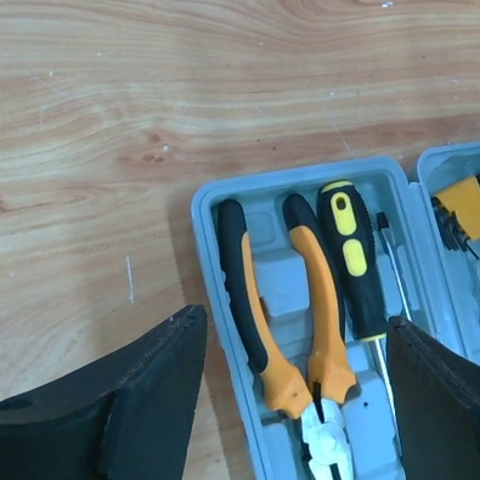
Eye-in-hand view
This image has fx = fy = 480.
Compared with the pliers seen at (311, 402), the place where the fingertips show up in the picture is higher.
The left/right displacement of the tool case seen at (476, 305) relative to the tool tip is 107 millimetres right.
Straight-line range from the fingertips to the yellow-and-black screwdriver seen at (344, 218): 103 millimetres.
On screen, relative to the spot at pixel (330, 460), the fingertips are higher.
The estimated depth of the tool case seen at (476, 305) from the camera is 285 millimetres.
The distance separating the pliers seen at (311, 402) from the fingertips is 90 millimetres.
